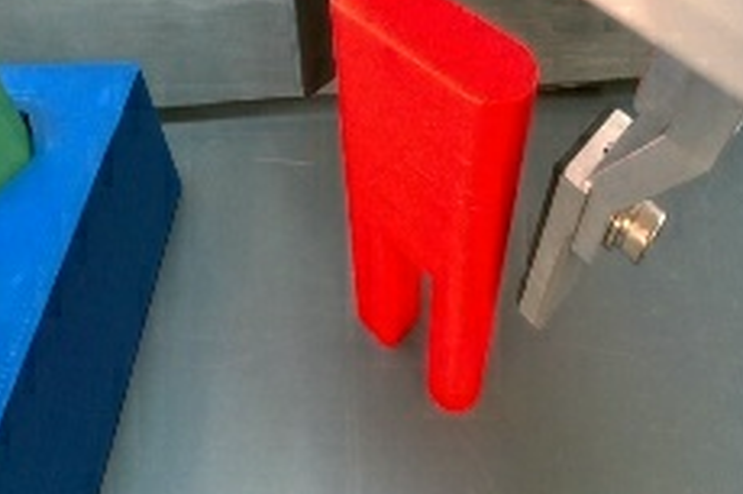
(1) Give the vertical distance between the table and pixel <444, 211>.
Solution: 7.3 cm
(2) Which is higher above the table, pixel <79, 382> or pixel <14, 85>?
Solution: pixel <14, 85>
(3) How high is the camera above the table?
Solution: 16.3 cm
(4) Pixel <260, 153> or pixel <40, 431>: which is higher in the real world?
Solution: pixel <40, 431>
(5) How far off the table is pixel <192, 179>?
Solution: 0.0 cm
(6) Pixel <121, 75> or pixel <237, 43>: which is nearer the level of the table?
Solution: pixel <237, 43>
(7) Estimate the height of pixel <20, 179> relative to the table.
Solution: 4.9 cm
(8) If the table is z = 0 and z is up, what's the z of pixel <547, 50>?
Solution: 1.5 cm
